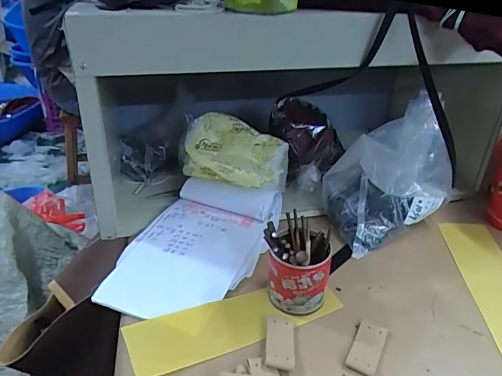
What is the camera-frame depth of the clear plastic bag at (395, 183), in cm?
55.1
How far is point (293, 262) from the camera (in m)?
0.41
